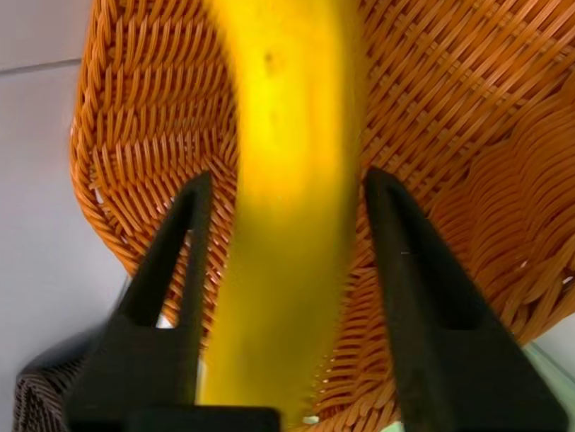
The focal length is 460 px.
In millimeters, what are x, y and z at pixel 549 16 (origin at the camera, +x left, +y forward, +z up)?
(-94, 172, 72)

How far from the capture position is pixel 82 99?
0.724 ft

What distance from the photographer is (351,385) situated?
0.656 feet

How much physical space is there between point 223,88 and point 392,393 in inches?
7.09

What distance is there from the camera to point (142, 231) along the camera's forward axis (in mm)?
255

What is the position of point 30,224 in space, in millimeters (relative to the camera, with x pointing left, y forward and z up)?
(158, 269, -5)

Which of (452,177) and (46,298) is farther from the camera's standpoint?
(46,298)

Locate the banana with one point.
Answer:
[285, 123]

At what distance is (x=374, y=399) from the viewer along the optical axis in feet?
0.579

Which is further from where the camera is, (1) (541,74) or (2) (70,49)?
(2) (70,49)

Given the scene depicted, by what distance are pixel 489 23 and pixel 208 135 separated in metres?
0.159

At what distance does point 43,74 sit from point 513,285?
205 millimetres

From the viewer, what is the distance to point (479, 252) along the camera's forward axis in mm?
160

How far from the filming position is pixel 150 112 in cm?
24.5

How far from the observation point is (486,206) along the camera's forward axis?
0.572ft

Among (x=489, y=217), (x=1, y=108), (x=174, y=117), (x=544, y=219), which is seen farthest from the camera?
(x=174, y=117)

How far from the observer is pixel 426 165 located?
0.213m

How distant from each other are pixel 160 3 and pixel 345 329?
0.590 feet
